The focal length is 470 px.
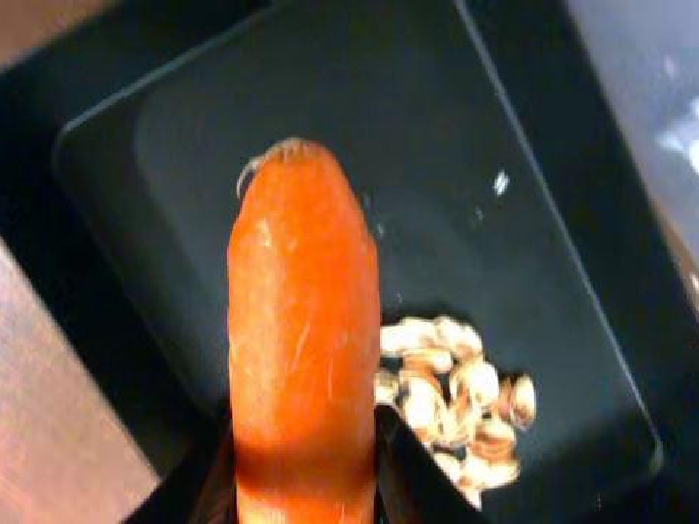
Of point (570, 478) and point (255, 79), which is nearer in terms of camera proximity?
point (255, 79)

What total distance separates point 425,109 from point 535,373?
0.123m

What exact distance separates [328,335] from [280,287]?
0.010 meters

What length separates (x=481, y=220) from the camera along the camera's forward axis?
0.663 feet

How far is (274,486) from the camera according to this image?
0.239 ft

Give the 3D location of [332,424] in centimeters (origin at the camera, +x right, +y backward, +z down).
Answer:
(-0.3, -7.3, 2.5)

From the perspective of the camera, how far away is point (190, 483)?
2.44 inches

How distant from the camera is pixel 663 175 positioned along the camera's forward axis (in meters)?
0.204

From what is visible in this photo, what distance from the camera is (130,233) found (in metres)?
0.188

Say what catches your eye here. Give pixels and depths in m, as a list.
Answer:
- beige scraps [456,393]: 0.208 m
- carrot [299,335]: 0.069 m
- shallow black tray [179,160]: 0.186 m

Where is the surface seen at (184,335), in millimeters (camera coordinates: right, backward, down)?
(-71, -196, 31)

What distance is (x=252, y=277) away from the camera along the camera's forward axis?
7.0cm

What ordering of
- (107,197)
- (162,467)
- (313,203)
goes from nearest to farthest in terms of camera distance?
(313,203), (162,467), (107,197)

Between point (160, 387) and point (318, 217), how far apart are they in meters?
0.144

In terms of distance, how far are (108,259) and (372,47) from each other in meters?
0.137

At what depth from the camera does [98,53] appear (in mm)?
154

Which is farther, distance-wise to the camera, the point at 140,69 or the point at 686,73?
the point at 686,73

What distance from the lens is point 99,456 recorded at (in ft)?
0.672
